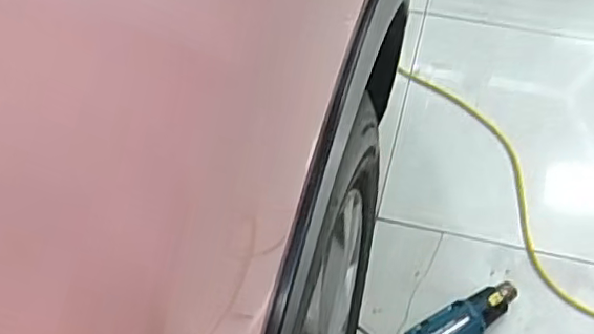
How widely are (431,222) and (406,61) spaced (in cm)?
51.1

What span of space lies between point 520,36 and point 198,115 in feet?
2.80

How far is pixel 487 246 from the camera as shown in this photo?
1298 mm

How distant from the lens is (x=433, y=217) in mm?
1341

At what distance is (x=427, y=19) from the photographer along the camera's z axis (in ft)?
5.43

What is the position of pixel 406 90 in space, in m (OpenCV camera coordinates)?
(0.247, -0.169, 1.475)

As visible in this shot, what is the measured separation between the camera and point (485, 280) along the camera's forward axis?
1268 mm

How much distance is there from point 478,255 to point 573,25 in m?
0.78

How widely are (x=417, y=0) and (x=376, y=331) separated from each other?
0.93 metres

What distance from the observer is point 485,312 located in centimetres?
112.6

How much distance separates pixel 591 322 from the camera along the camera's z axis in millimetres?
1158

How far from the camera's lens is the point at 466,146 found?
149.5cm

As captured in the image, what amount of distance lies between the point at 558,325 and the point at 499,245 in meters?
0.20

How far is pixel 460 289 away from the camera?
4.173 ft

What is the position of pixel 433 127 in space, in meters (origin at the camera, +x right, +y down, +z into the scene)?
(0.312, -0.088, 1.485)

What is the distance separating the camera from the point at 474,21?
65.11 inches

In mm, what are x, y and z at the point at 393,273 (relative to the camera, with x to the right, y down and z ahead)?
(191, 211, 1281)
